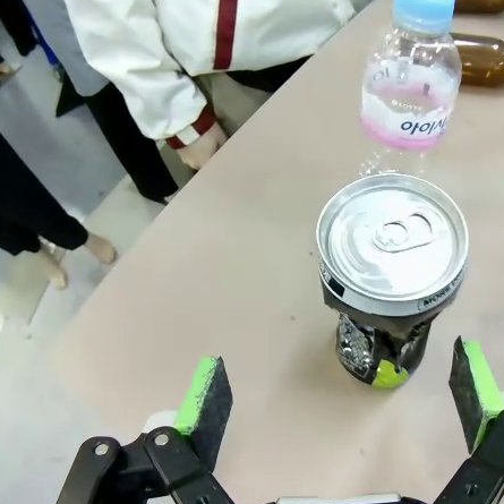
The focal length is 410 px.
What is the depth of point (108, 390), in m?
0.26
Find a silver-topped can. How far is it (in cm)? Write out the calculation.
Pixel: (391, 231)
Edges: (321, 284), (463, 274)
Span in the image = √((463 − 321)² + (284 − 274)²) = 142 px
True span ≈ 5.1 cm
Depth = focal length × true span ÷ span in the image = 410 × 5.1 ÷ 142 = 14.7 cm
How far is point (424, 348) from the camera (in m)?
0.22
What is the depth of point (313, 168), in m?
0.33
